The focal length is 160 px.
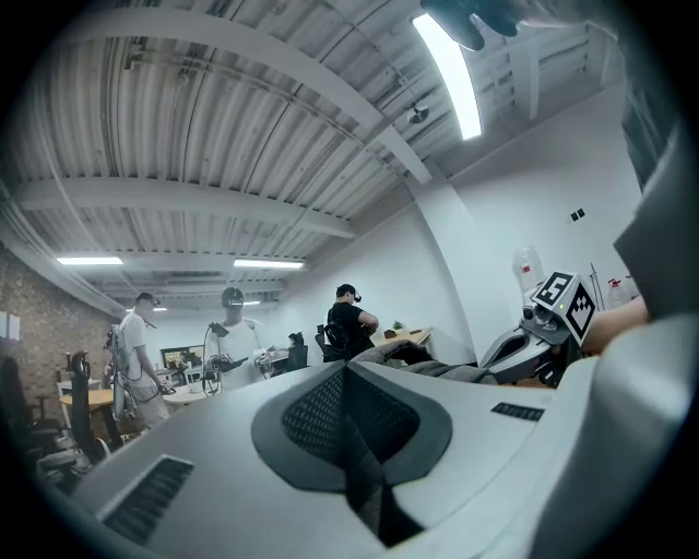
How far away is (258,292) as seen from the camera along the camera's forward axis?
4.898m

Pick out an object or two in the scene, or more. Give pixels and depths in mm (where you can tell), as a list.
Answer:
- white wall [492,241]: 1768 mm
- strip light [448,71]
- ribbed ceiling [220,121]

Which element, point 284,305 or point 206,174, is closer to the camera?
point 206,174

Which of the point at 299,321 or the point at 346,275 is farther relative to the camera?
the point at 299,321

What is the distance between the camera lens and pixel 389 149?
4.653 feet

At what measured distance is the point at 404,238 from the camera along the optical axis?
269.8 centimetres

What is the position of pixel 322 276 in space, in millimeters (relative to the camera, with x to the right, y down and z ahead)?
(-618, -1, 4018)

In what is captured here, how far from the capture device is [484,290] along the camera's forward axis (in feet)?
5.713

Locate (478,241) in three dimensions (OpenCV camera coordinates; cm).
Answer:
(167.6, -44.9, 176.6)

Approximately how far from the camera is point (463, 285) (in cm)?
189.5

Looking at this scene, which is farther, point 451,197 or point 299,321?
point 299,321

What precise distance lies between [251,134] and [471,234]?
9.001ft

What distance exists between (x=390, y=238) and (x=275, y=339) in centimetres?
476.6

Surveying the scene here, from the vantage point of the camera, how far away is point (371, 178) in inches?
91.72

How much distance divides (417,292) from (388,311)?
660 mm

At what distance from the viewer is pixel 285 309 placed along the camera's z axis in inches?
204.53

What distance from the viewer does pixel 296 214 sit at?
2.326 meters

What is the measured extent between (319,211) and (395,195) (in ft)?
4.494
